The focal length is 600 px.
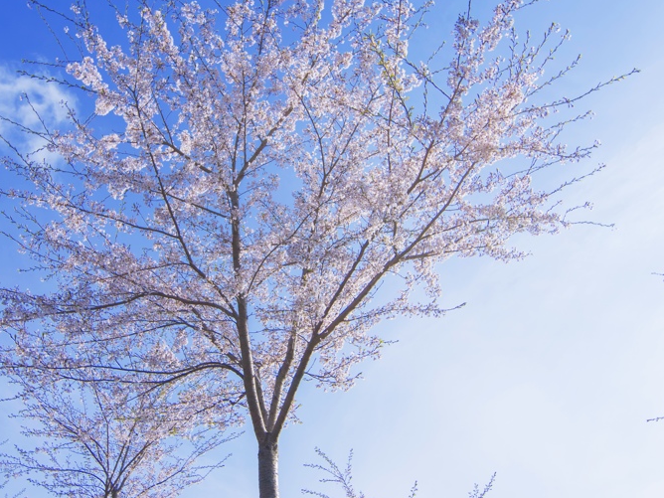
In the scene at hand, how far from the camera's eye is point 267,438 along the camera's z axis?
6.66 m

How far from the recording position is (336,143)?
7544 mm

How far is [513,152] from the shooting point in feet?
22.0

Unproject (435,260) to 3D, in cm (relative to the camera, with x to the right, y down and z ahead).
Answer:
(122, 14, 721)

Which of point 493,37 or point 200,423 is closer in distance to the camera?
point 493,37

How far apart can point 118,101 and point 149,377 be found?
128 inches

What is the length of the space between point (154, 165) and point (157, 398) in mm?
2837

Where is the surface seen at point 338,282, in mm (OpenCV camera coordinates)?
(74, 426, 7625)

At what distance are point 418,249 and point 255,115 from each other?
2635mm

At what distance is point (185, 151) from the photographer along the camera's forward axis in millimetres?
7522

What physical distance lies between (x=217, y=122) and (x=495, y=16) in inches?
132

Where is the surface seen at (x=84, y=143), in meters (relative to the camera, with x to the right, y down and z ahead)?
(-2.98, -1.27, 6.90)

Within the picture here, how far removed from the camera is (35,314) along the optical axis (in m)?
6.34

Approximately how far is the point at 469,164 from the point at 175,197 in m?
3.38

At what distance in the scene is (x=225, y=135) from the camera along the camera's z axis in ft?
23.7

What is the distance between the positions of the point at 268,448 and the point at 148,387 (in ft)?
5.40

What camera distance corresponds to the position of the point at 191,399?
7.54m

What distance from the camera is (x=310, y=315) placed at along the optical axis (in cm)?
692

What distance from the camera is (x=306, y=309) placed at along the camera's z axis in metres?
6.89

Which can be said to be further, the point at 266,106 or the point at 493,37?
the point at 266,106
